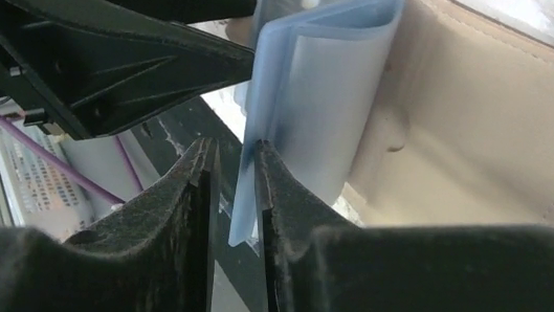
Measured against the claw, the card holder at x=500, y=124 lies right.
